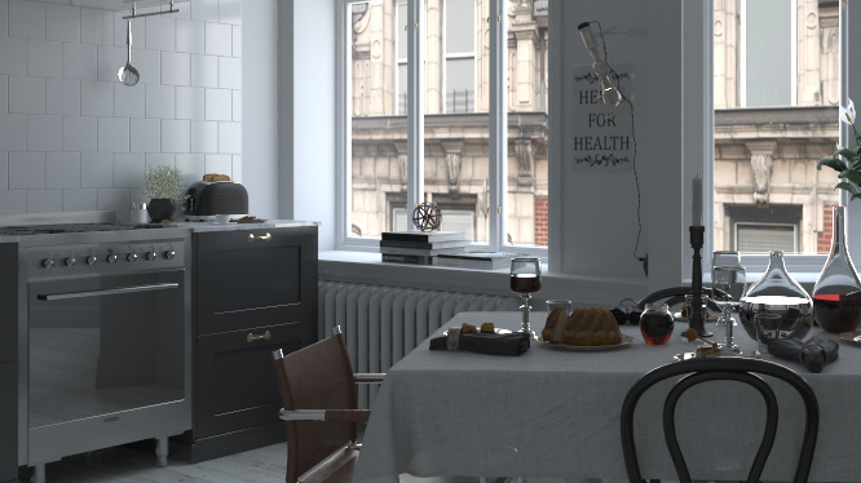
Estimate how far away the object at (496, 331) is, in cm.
309.7
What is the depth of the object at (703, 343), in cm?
298.5
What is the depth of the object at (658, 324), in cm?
299.2
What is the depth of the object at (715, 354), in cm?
268.6
